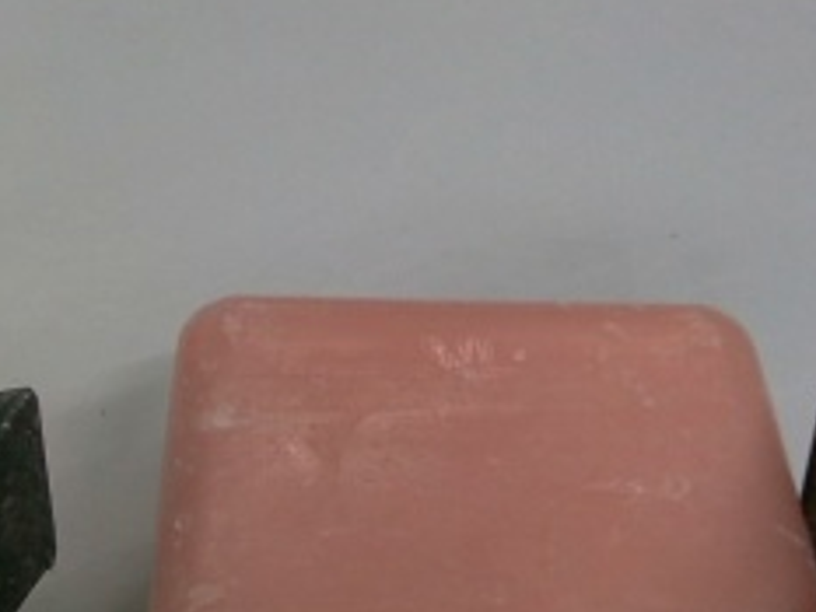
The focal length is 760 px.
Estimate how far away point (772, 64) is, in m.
0.164
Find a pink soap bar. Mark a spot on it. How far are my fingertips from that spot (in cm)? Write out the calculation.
Where the fingertips would meet: at (408, 425), depth: about 11.4 cm
Pink soap bar: at (485, 547), depth: about 8.2 cm
Forward = object depth - fingertip depth = 8.2 - 11.4 = -3.2 cm
Right of the fingertips: about 0.6 cm
Down from the fingertips: about 1.1 cm
Total distance = sqrt(forward^2 + right^2 + down^2) = sqrt((-3.2)^2 + 0.6^2 + 1.1^2) = 3.4 cm
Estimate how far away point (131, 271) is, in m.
0.132
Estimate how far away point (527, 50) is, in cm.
16.2
